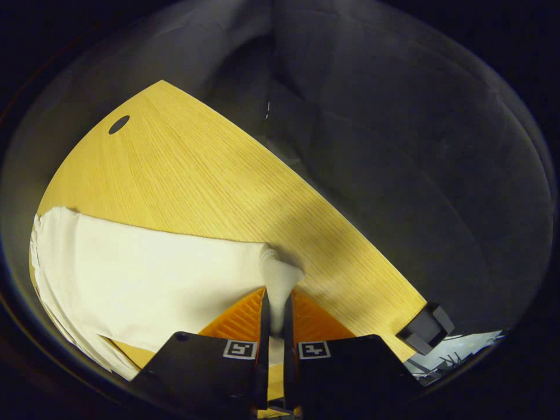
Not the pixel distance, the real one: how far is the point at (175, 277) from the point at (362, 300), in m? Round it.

I'd say 0.18 m.

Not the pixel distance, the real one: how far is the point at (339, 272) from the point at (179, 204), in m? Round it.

I'd say 0.17 m.

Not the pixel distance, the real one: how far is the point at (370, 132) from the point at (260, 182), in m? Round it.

I'd say 0.43 m.

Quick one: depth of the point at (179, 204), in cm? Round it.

About 17 cm from the camera.

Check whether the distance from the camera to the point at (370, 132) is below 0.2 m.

Nope

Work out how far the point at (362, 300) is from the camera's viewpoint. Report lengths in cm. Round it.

14 cm or so.

